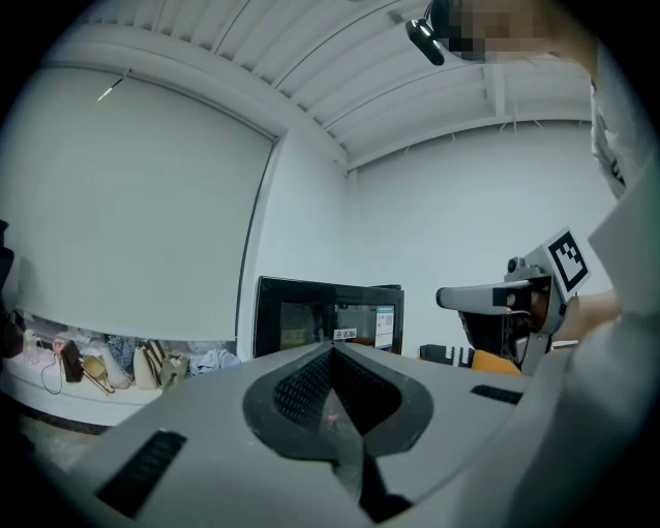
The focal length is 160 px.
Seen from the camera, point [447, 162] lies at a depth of 121 cm.
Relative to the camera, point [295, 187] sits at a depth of 130 cm.
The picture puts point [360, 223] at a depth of 178 cm.
